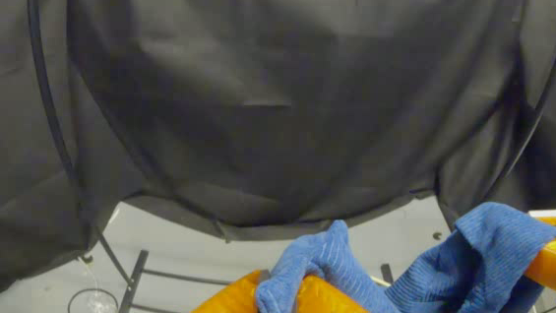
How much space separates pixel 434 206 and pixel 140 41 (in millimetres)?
1168

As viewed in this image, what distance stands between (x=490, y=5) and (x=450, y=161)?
1.922 ft

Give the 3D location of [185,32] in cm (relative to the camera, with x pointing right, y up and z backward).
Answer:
(-23.8, 35.3, -72.1)

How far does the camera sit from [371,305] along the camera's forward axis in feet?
0.464

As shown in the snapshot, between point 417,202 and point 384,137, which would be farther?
point 417,202

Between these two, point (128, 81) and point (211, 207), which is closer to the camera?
point (128, 81)

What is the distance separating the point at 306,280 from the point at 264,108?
2.425 ft

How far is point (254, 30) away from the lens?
71.6cm

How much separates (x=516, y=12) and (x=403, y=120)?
0.520m

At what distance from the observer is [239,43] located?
0.737m

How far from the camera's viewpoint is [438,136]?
874mm

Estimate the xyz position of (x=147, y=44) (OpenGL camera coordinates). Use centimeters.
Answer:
(-34.9, 32.7, -73.1)

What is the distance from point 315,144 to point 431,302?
0.770 meters

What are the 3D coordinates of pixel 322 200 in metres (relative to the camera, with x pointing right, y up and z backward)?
(0.151, -0.173, -1.065)

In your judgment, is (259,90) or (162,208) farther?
(162,208)

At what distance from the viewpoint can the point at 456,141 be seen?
0.861 meters

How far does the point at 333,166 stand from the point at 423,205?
43.4 cm

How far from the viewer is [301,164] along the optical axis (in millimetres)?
973

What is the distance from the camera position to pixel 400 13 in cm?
67.1

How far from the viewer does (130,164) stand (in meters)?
1.037

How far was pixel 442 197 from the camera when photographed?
3.334ft
